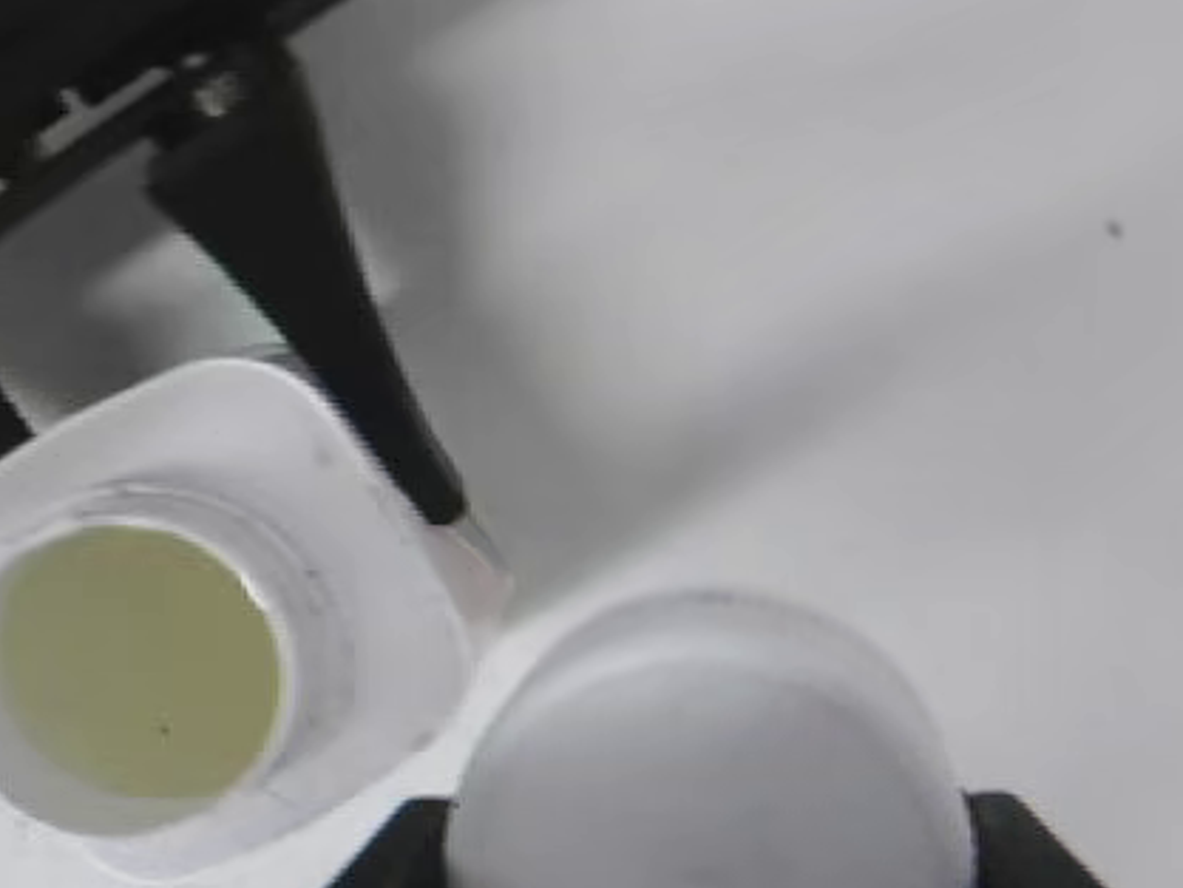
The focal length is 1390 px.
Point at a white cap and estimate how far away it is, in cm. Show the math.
Pixel: (713, 861)
Edges: (449, 866), (971, 866)
Size in the image = 971 - 449 = 522 px
True size ≈ 3.9 cm
Distance from the camera = focal length * true size / size in the image = 1390 * 3.9 / 522 = 10.4 cm
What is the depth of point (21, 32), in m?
0.179
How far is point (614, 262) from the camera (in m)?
0.257
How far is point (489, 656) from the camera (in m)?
0.265
